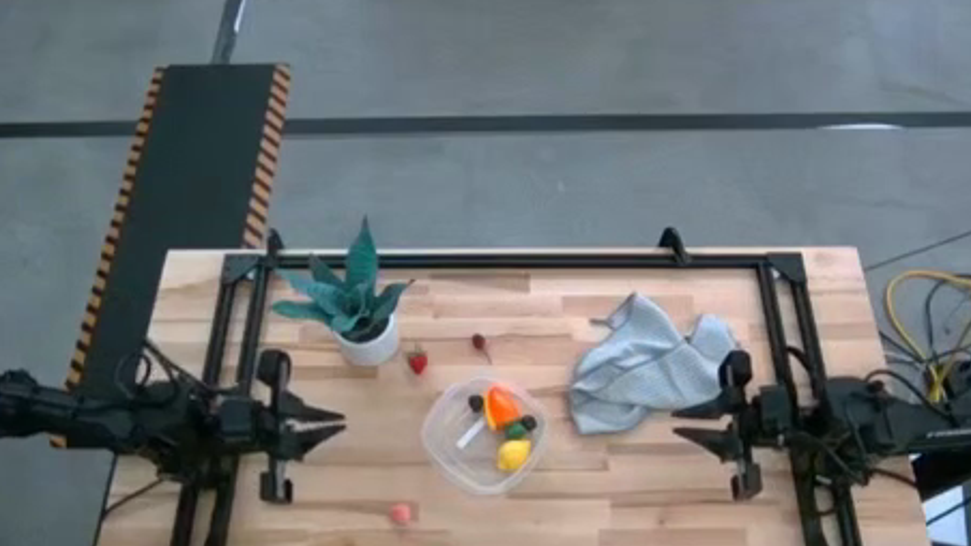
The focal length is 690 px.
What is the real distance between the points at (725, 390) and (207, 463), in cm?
69.5
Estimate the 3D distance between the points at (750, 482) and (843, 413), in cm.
12.8
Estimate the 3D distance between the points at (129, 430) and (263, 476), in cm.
18.9
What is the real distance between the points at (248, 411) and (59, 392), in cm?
28.5
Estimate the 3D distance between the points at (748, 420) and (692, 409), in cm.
7.3
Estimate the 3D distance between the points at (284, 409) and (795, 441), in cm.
60.1
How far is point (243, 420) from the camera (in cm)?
77.1
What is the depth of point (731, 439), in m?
0.829
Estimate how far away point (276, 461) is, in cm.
82.9
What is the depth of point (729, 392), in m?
0.852
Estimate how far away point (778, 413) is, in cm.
78.5
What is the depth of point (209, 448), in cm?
82.8
